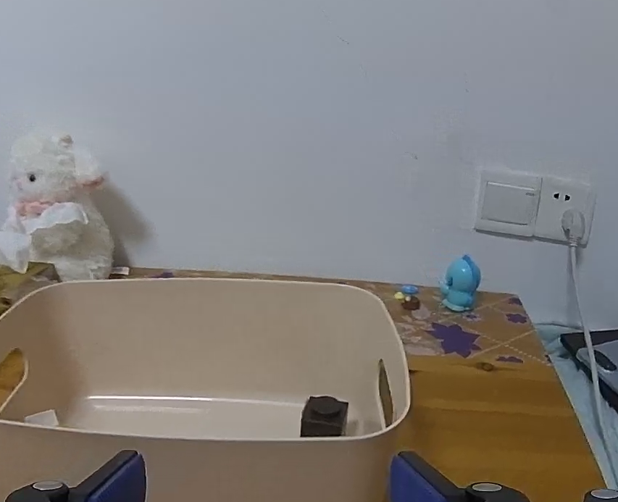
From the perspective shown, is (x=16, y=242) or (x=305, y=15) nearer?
(x=16, y=242)

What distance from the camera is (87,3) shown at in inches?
25.77

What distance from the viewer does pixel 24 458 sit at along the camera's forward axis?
25.4cm

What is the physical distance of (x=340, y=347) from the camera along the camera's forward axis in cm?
44.0

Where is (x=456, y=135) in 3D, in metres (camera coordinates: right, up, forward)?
(0.192, 0.155, 0.677)

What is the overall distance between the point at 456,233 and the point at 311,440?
526 millimetres

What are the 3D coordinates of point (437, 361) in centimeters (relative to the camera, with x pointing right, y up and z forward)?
(13.7, -11.4, 55.3)

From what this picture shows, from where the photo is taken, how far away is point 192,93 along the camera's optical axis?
691 mm

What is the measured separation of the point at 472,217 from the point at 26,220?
1.946ft

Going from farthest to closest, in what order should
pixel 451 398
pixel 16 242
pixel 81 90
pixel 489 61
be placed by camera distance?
pixel 81 90
pixel 489 61
pixel 16 242
pixel 451 398

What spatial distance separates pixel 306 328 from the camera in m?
0.443

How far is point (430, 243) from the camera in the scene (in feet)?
2.392

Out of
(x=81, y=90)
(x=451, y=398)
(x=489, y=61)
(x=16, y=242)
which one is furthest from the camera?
(x=81, y=90)

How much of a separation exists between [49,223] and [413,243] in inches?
18.89

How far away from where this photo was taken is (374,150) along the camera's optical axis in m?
0.696

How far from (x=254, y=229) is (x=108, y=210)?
22.2cm

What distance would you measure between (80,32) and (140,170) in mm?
224

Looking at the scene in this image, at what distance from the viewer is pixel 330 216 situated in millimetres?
731

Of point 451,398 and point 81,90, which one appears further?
point 81,90

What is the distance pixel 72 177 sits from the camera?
65.0cm

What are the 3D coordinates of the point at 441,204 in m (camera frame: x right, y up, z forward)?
(0.177, 0.065, 0.709)

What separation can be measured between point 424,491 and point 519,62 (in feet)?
2.158

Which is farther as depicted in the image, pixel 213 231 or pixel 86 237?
pixel 213 231
